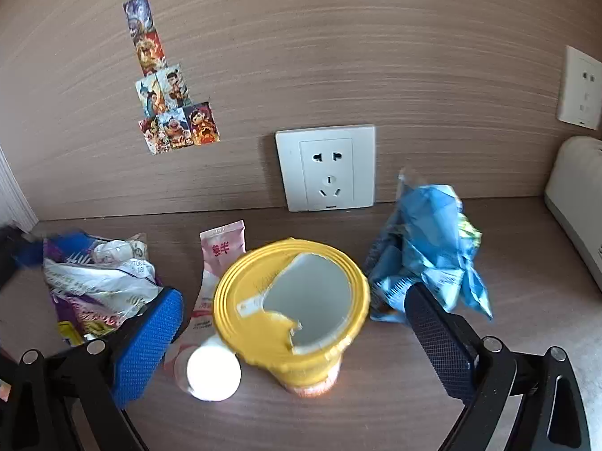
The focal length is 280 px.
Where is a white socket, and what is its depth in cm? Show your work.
Location: (326, 168)
Edges: (281, 171), (376, 166)
Size in pixels = sqrt((376 - 281)^2 + (171 - 166)^2) = 95 px
True size ≈ 8.5 cm
Depth = focal length * true size / size in pixels = 280 * 8.5 / 95 = 25.1 cm
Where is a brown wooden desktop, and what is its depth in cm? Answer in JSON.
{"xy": [383, 433], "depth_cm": 10.9}
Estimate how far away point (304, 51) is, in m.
0.186
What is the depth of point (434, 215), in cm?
12.7
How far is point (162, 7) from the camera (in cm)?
16.3
